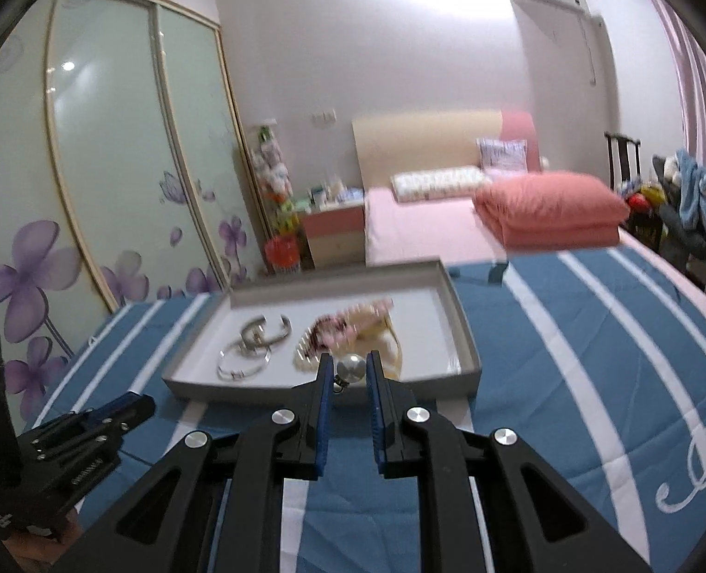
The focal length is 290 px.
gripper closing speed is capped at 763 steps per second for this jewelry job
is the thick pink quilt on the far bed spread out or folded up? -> folded up
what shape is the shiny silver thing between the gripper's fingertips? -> it's round like a little ball.
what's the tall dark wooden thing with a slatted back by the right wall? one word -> chair
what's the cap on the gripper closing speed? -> 763 steps per second
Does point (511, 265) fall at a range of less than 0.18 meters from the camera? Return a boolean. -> false
